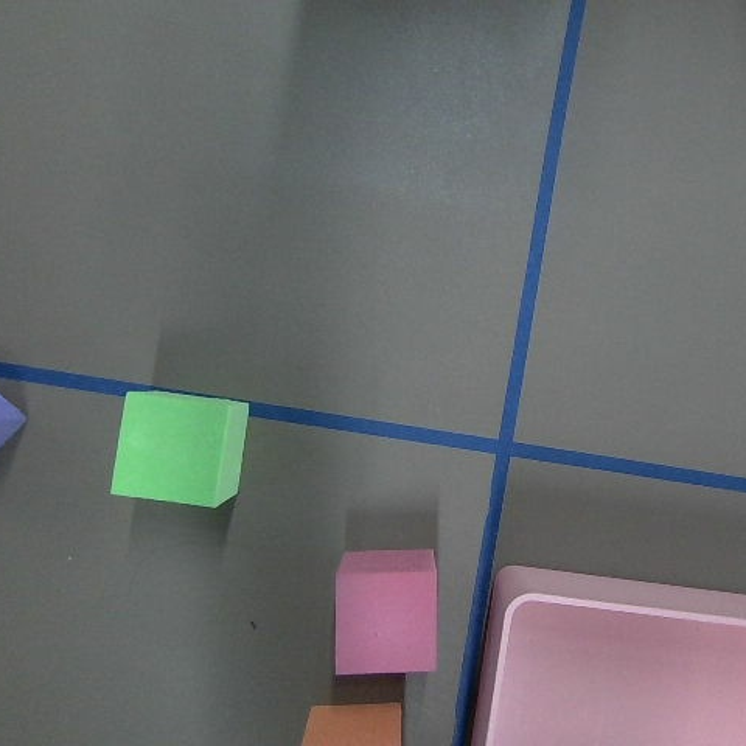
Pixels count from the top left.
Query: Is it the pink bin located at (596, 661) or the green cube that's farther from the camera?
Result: The pink bin
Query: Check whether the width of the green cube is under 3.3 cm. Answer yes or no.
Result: No
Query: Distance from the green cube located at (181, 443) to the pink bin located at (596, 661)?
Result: 31.0 cm
